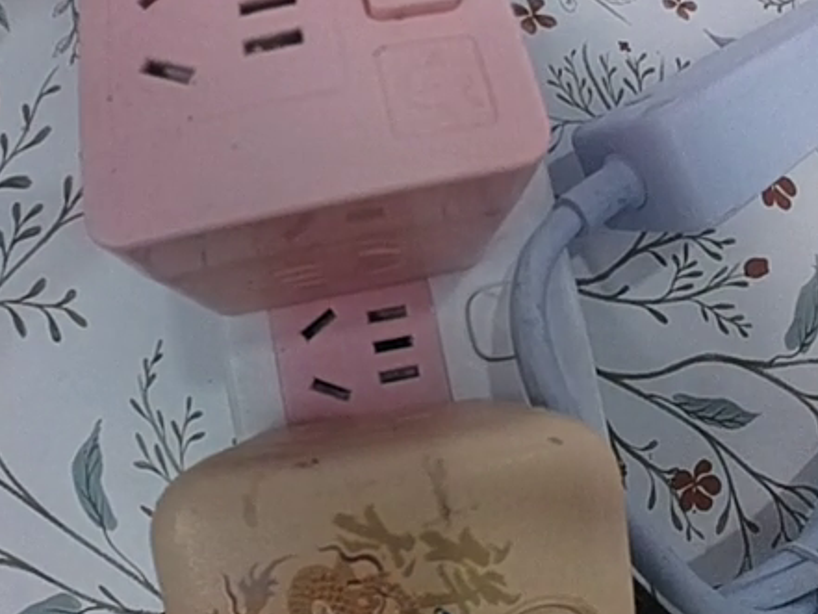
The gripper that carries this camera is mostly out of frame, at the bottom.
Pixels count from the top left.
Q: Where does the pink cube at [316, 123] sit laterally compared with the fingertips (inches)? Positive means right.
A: -0.5
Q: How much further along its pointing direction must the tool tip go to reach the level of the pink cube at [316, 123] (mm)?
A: 12
